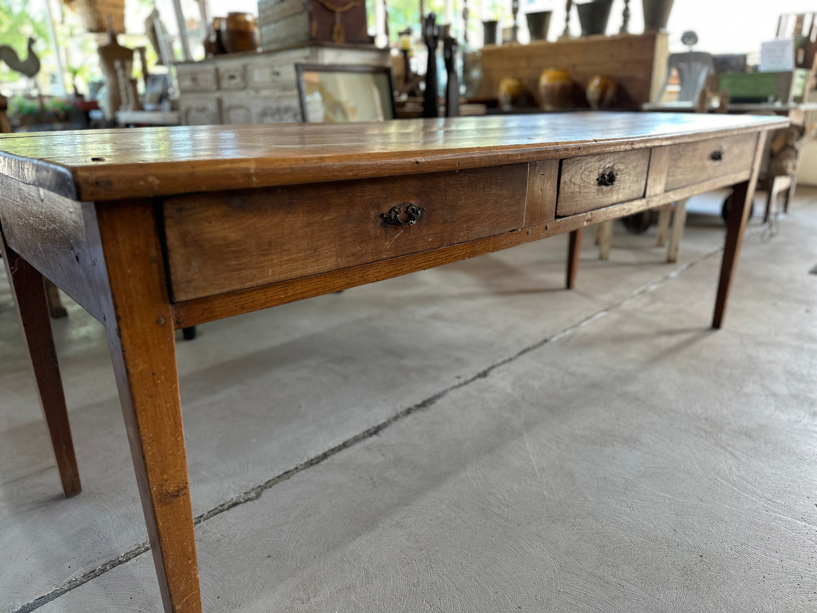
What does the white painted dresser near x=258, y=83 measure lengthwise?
Approximately 1.26 metres.
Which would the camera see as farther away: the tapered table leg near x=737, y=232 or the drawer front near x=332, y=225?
The tapered table leg is more distant.
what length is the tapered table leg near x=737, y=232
It comes to about 0.74 metres.
